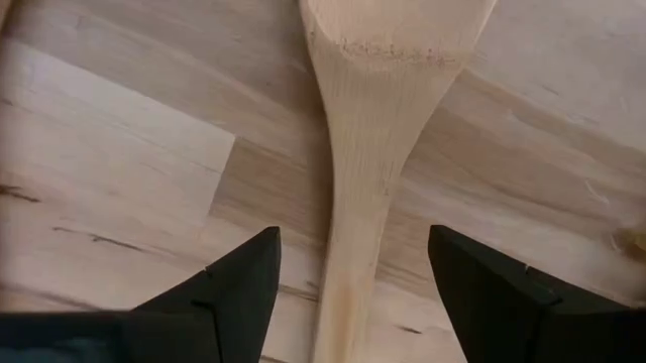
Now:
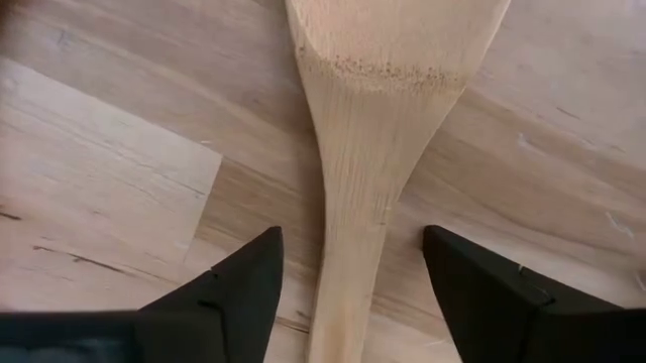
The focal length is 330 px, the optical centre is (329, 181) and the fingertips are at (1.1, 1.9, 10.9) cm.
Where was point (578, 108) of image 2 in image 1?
[560, 87]
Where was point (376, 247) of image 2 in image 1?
[379, 219]
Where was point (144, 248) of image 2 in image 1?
[161, 227]
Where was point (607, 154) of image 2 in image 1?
[586, 128]
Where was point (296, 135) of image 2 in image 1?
[304, 115]
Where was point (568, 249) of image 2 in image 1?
[552, 216]
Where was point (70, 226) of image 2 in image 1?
[88, 207]
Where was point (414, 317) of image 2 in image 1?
[412, 282]
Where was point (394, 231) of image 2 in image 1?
[396, 204]
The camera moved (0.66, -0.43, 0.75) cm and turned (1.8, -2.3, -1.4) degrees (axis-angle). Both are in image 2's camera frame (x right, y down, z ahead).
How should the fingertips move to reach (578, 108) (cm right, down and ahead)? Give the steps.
Match in image 1: (560, 87)
Lens distortion: small
With the camera's turn undone = (560, 87) rotated by (-1.8, 2.3, 1.4) degrees = (580, 101)
Shift in y = 101 - 108 = -7 px, too small to triangulate
Depth by eye ≈ 9.4 cm
Right of the camera = (x - centre x) * depth / focal length = (578 - 329) * 9.4 / 330 = 7.1 cm
Down from the camera = (y - centre y) * depth / focal length = (108 - 181) * 9.4 / 330 = -2.1 cm
Offset = (right, down, depth) - fingertips = (7.1, -2.1, 9.4) - (1.1, 1.9, 10.9) = (6.0, -4.0, -1.5) cm
Would the fingertips close on that exact spot? no
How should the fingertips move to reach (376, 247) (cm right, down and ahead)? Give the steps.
Match in image 1: (379, 219)
Lens distortion: small
With the camera's turn undone = (379, 219) rotated by (-1.8, 2.3, 1.4) degrees = (392, 231)
Shift in x = 392 - 376 = 16 px
Pixels from centre = 392 - 329 = 63 px
Depth = (focal length * move right - pixels from centre * move ahead) / shift = (330 * 0.66 - 63 * 0.75) / 16 = (217.8 - 47.25) / 16 = 170.55 / 16 = 10.7 cm
Right of the camera = (x - centre x) * depth / focal length = (376 - 329) * 10.7 / 330 = 1.5 cm
Down from the camera = (y - centre y) * depth / focal length = (247 - 181) * 10.7 / 330 = 2.1 cm
Offset = (right, down, depth) - fingertips = (1.5, 2.1, 10.7) - (1.1, 1.9, 10.9) = (0.4, 0.2, -0.2) cm
Would the fingertips close on that exact spot? yes
